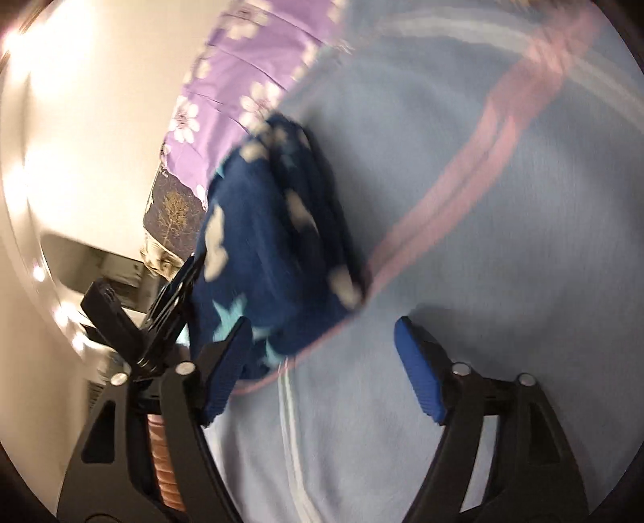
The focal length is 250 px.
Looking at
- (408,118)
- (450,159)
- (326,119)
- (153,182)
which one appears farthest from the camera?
(153,182)

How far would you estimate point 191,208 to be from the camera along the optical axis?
1.234m

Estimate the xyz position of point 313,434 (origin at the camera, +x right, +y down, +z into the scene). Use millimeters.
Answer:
(-6, 121, 137)

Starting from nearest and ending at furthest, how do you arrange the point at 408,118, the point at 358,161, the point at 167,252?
the point at 408,118 < the point at 358,161 < the point at 167,252

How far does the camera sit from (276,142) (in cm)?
22.4

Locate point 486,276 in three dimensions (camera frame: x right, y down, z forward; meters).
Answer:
(0.063, 0.007, 0.080)

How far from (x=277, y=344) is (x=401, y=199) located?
131 mm

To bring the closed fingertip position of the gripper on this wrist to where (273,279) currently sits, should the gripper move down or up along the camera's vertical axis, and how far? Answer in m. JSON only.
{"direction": "up", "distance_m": 0.024}

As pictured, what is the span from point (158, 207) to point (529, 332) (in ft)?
5.490

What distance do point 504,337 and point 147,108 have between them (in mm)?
1567

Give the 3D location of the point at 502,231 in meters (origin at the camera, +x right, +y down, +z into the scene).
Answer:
(0.070, -0.010, 0.078)

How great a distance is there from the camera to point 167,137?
1036mm

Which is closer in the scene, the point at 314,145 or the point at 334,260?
the point at 334,260

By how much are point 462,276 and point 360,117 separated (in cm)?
15.3

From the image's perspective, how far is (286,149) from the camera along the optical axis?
8.63 inches

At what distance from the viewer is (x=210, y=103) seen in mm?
881

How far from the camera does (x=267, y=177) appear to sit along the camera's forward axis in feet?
0.575

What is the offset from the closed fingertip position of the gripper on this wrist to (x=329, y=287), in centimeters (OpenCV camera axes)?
(0.3, -1.9, 1.8)

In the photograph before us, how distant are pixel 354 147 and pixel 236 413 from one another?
0.303m

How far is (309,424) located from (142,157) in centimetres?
161.9

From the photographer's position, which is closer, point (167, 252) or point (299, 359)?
point (299, 359)

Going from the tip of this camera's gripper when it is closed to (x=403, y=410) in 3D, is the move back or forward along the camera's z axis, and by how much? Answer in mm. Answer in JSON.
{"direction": "back", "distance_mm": 33}

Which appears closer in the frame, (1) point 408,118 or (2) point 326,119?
(1) point 408,118

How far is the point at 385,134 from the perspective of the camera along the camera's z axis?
0.149m

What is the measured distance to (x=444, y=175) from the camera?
0.106 meters

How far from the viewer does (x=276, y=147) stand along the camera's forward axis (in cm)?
21.8

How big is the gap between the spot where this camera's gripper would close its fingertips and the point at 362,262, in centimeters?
4.6
